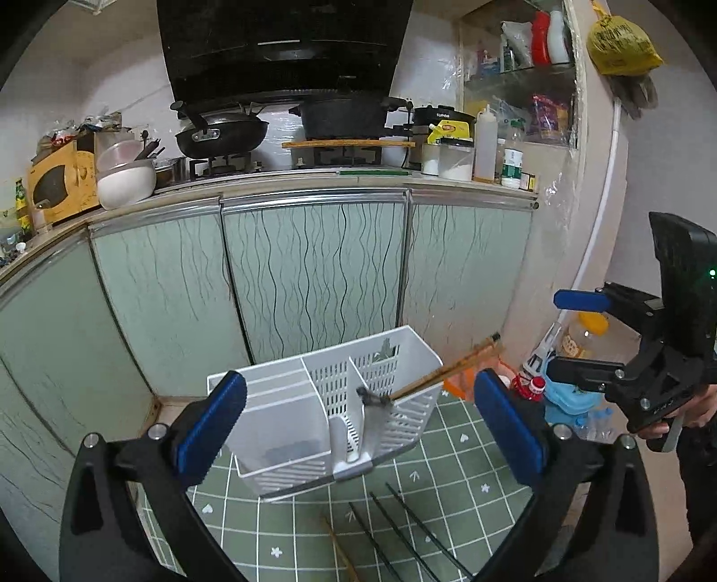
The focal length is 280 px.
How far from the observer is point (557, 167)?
575mm

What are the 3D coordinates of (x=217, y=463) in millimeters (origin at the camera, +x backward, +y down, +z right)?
(-320, 250, -213)

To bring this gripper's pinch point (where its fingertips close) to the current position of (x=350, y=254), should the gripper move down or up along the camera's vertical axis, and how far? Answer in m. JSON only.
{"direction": "up", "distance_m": 0.146}

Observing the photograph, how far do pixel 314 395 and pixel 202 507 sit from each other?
0.868 feet

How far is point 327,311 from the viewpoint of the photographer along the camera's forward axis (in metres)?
0.763

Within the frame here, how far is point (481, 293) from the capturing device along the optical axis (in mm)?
824

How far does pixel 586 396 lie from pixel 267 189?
111.9 centimetres

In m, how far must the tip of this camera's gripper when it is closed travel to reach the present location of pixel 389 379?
0.253

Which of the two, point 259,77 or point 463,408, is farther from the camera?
point 259,77

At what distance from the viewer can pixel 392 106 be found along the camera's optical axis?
2.359 feet

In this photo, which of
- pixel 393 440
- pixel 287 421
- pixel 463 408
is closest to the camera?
pixel 287 421

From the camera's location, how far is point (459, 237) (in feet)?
2.325

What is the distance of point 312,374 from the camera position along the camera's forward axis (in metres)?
0.301

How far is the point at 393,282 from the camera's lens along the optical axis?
2.468ft

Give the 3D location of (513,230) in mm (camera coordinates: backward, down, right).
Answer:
(-735, -209, 477)

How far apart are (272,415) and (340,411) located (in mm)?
157

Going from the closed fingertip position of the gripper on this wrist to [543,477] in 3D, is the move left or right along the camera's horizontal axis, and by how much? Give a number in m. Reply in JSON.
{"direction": "right", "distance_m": 0.050}

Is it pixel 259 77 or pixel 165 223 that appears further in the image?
pixel 259 77

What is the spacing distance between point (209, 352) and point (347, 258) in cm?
51.5

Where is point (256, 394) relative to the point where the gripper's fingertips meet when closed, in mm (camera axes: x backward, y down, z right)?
(-104, 56, -95)

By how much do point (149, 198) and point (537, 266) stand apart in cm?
116.7

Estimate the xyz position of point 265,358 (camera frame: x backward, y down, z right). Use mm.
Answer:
(-806, 189, -289)

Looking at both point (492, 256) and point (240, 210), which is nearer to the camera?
point (240, 210)

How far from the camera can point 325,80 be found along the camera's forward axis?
83.6 cm

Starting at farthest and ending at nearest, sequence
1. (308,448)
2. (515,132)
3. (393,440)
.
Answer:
(515,132) > (393,440) > (308,448)

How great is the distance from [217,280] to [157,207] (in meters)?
0.255

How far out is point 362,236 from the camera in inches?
26.49
